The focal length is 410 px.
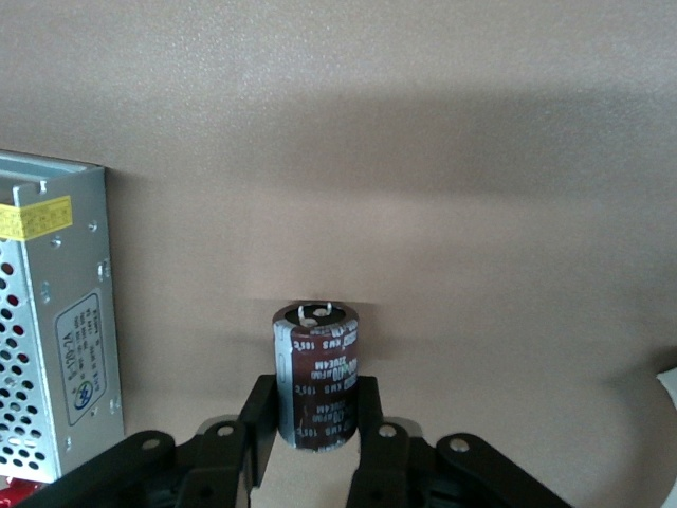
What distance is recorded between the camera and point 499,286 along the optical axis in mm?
148

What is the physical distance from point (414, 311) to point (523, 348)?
4.4 centimetres

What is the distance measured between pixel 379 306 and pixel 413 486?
65mm

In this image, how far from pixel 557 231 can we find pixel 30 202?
0.544 feet

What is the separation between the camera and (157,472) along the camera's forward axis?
0.342ft

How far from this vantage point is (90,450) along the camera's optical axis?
0.167m

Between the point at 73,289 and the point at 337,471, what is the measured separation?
135 millimetres

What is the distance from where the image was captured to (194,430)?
188mm

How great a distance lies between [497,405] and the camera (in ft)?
0.545

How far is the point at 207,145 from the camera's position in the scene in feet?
0.463

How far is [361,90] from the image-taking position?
13.0 centimetres

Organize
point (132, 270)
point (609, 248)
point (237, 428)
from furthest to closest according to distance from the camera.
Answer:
point (132, 270)
point (609, 248)
point (237, 428)

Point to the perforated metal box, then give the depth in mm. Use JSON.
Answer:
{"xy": [48, 318], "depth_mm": 132}

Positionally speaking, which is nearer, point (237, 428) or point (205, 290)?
point (237, 428)

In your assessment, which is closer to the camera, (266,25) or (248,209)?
(266,25)

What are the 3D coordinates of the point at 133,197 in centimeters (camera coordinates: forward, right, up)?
(15.0, -7.7, 2.3)

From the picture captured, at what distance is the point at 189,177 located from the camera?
5.74 inches

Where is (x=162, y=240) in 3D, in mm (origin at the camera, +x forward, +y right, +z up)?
(156, -68, 7)
